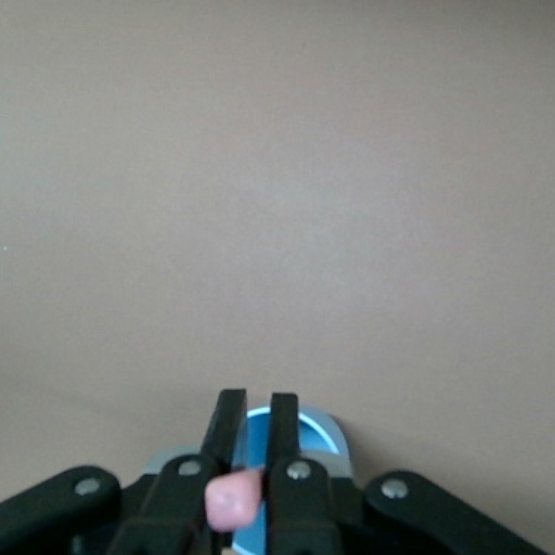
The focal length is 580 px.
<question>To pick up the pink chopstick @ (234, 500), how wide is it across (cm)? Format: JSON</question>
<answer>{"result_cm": 1.1}</answer>
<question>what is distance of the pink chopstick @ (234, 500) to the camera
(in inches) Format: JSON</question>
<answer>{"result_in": 4.3}</answer>
